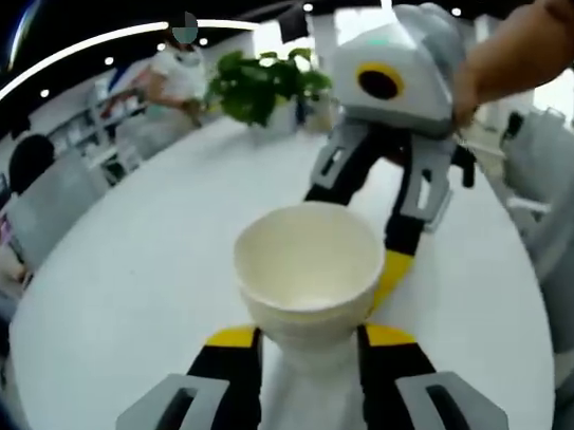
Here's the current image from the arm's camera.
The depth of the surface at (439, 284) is 19.6 centimetres.
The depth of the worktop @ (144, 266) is 30.7 centimetres.
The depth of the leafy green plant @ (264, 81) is 49.5 centimetres.
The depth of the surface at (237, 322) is 21.1 centimetres.
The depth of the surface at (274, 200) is 38.3 centimetres.
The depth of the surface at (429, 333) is 15.8 centimetres.
